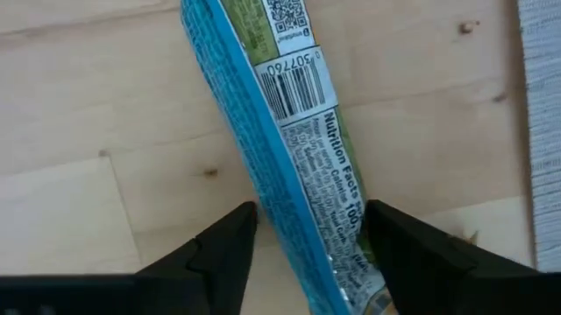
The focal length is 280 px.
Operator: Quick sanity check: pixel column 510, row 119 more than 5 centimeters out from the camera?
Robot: Yes.
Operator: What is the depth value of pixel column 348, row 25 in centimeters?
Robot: 9.7
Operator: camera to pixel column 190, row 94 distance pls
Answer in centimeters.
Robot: 9.8
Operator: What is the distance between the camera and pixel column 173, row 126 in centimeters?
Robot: 10.0
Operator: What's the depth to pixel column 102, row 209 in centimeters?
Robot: 10.3
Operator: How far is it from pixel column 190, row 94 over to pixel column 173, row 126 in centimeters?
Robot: 1.3
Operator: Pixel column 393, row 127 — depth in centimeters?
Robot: 10.4
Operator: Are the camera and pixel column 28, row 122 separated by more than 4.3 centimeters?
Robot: Yes.
